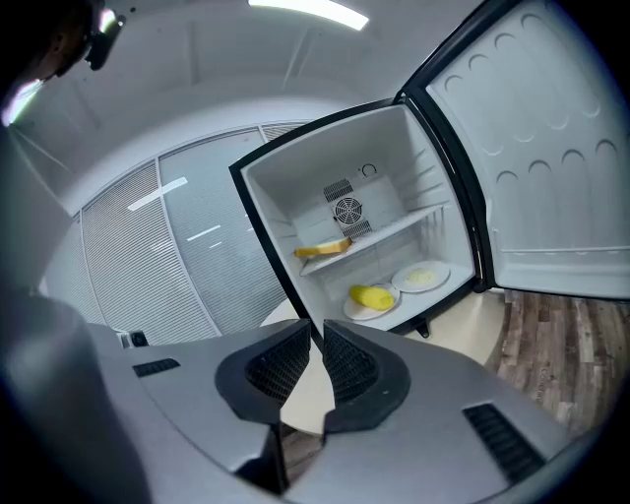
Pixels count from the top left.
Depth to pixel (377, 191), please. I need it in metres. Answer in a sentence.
From the lens, pixel (377, 191) is about 0.431 m away.

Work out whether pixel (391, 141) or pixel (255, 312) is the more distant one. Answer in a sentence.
Checking pixel (391, 141) against pixel (255, 312), the farther from the camera turns out to be pixel (255, 312).

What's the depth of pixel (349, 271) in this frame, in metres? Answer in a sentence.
The z-distance from the camera to pixel (349, 271) is 0.464 m.

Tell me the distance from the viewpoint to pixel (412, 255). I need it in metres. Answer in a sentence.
In this image, the depth of pixel (412, 255) is roughly 0.438 m.

